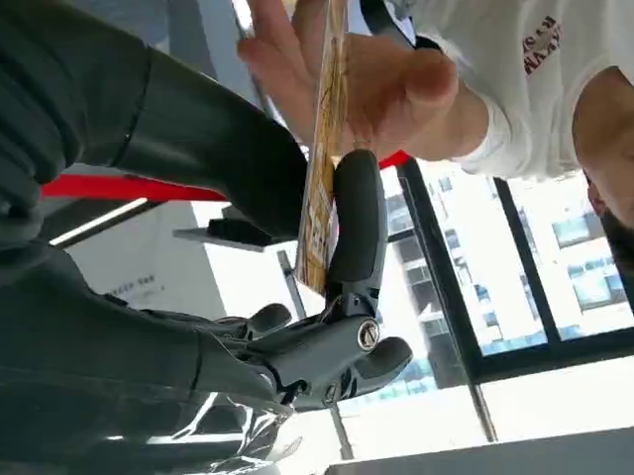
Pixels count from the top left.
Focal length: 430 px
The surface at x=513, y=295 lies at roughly 307 cm from the camera.
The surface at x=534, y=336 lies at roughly 301 cm from the camera.
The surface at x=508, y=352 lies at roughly 306 cm from the camera.
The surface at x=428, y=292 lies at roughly 334 cm from the camera.
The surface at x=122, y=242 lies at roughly 345 cm from the camera.
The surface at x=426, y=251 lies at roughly 327 cm from the camera.
